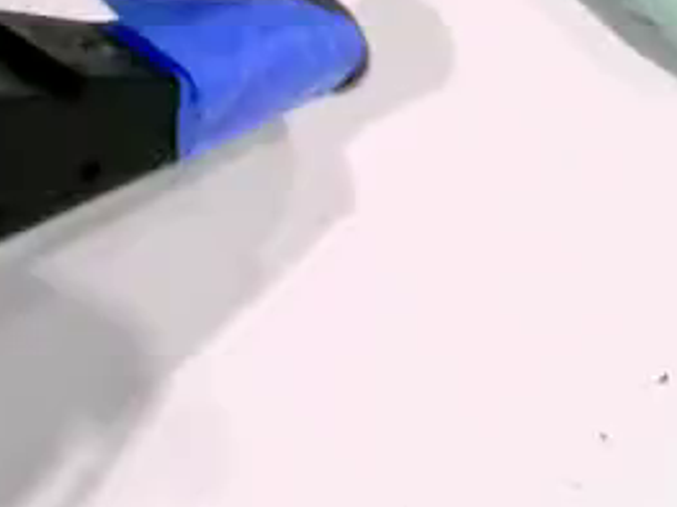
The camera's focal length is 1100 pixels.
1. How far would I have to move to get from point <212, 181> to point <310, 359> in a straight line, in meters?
approximately 0.031m
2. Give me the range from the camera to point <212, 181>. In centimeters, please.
approximately 15.2cm
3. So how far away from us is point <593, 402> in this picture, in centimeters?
approximately 12.5cm
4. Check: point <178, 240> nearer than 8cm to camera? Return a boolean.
false
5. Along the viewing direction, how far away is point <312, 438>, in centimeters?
approximately 13.3cm
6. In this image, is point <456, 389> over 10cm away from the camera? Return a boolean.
true
